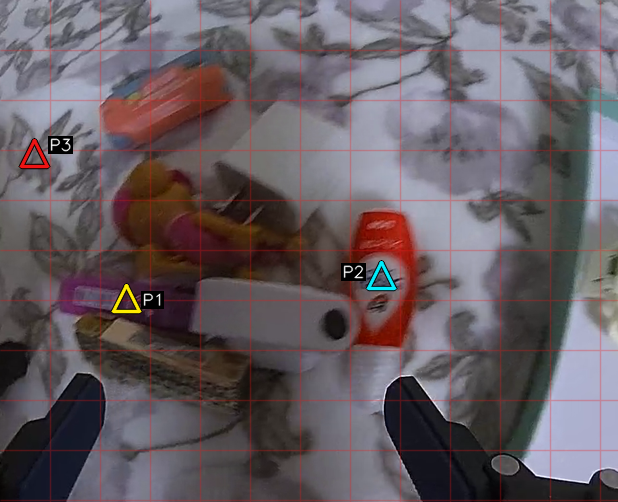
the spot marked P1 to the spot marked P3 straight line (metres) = 0.136
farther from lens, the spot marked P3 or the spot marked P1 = spot marked P3
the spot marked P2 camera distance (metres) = 0.151
